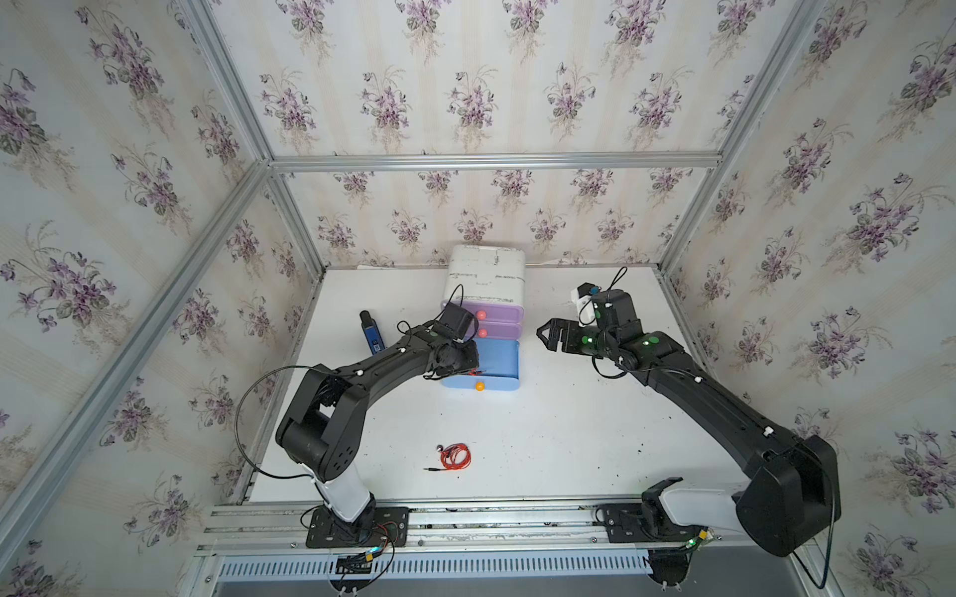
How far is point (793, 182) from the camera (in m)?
0.79
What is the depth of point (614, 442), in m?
0.86
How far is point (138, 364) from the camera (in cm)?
57.0
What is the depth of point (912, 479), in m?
0.58
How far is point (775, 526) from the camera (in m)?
0.41
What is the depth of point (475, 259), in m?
0.93
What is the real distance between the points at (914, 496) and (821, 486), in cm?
37.6
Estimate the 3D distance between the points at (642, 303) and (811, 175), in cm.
50.7
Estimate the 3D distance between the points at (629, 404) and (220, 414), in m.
0.96
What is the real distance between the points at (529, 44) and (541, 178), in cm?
33.3
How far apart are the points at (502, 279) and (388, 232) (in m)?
0.47
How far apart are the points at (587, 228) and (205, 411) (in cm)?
110.9
